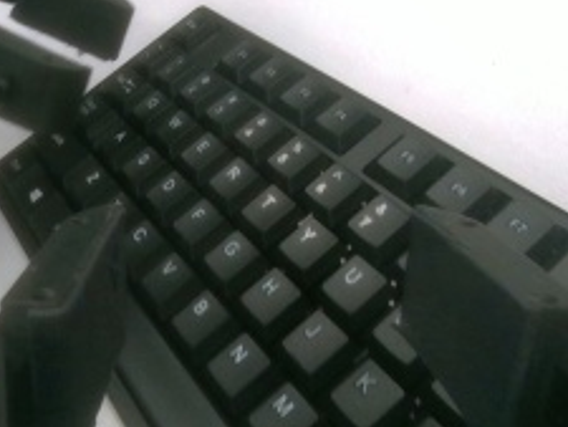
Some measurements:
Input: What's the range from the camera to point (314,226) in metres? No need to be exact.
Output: 0.16 m.
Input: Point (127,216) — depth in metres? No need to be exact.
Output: 0.19 m.
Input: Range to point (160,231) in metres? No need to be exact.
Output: 0.18 m.
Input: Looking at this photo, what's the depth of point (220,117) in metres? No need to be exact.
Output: 0.20 m.
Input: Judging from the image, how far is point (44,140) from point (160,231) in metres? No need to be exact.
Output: 0.08 m.
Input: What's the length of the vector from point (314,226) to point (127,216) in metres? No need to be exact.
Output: 0.07 m.
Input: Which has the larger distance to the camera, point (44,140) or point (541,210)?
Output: Point (44,140).
